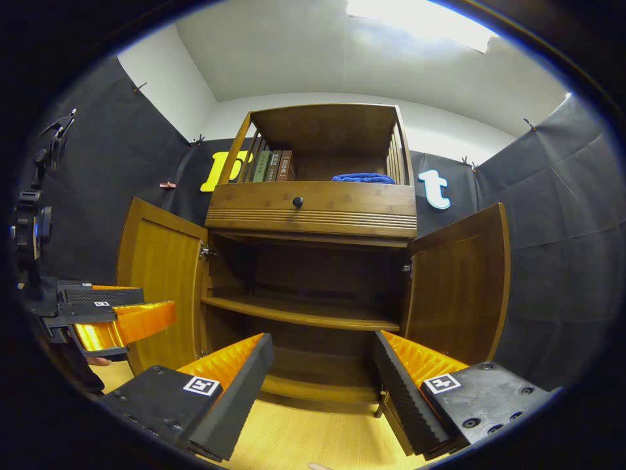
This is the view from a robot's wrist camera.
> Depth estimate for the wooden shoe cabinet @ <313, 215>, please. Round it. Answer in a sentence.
In camera coordinates, the wooden shoe cabinet @ <313, 215> has a depth of 49 cm.
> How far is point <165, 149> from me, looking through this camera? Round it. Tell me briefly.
The image puts point <165, 149> at a depth of 91 cm.
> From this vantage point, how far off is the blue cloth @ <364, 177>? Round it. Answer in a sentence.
From the lens, the blue cloth @ <364, 177> is about 58 cm away.
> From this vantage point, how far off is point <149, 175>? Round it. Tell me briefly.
The range from the camera to point <149, 175> is 83 cm.
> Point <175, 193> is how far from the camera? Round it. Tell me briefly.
Point <175, 193> is at a depth of 102 cm.
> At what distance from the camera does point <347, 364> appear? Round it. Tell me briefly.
From the lens, point <347, 364> is about 70 cm away.
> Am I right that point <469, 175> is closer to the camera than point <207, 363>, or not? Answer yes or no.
No.
